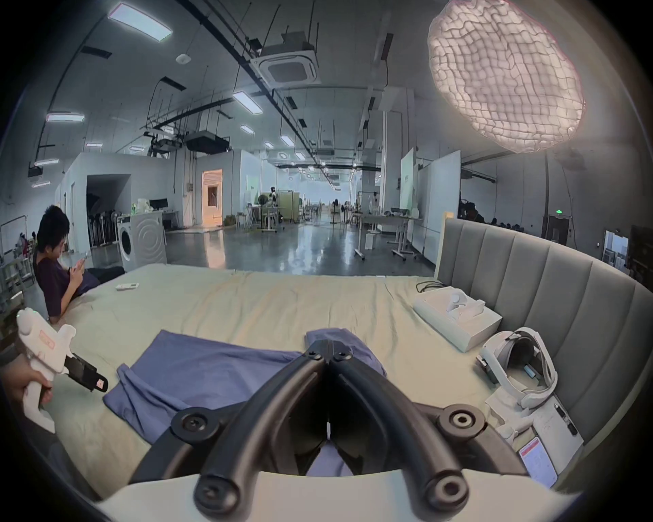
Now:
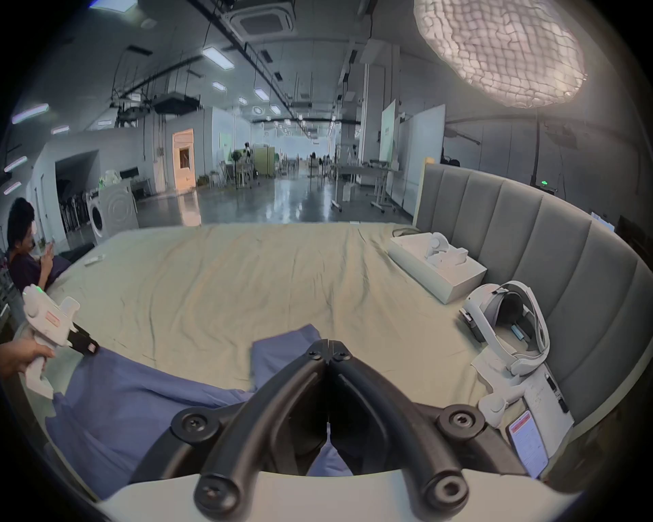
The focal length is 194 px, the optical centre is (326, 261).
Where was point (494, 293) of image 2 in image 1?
[507, 339]
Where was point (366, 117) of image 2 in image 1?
[385, 164]
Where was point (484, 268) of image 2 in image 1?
[499, 317]
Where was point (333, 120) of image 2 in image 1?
[354, 167]
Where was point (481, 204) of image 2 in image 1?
[496, 257]
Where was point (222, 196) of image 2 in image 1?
[248, 238]
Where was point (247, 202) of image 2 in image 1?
[272, 245]
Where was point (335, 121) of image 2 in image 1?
[356, 168]
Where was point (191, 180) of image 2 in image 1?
[218, 219]
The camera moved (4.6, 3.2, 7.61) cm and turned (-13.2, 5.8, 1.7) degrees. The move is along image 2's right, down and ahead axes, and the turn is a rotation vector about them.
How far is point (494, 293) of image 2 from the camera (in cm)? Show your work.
Match in image 1: (507, 339)
Lens distortion: too large to triangulate
Depth by eye ≈ 34.4 cm
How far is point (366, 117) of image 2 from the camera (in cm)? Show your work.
Match in image 1: (385, 164)
Lens distortion: too large to triangulate
Depth by eye ≈ 458.8 cm
